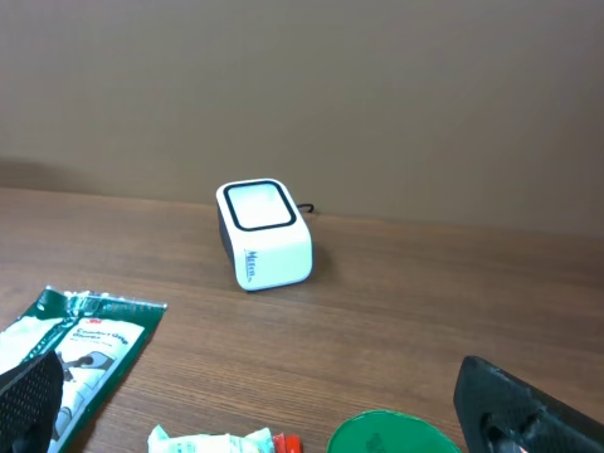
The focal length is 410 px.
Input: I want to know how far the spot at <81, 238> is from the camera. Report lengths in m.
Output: Approximately 0.549 m
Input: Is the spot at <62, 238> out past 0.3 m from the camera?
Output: Yep
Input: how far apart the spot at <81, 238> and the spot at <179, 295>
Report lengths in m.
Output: Approximately 0.220 m
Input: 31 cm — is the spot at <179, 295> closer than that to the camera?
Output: Nope
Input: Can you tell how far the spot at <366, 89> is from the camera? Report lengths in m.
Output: Approximately 0.559 m
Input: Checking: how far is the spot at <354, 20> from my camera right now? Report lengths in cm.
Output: Approximately 52.3 cm
